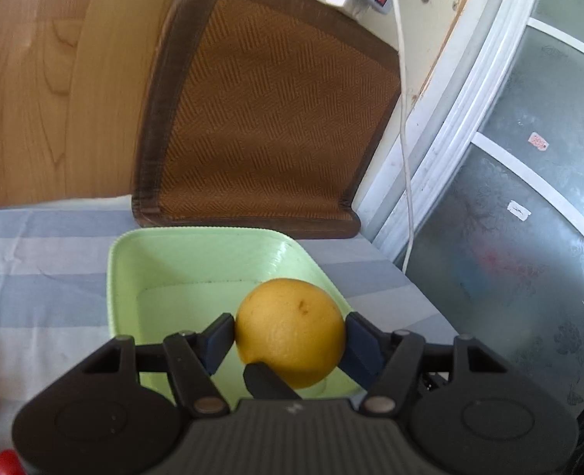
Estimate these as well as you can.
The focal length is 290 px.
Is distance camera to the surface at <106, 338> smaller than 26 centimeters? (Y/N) Y
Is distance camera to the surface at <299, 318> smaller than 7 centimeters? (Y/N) N
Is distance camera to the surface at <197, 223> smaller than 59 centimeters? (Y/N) Y
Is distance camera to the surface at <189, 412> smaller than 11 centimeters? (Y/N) Y
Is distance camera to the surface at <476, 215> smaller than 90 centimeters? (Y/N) Y
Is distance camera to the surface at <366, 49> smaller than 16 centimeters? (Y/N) N
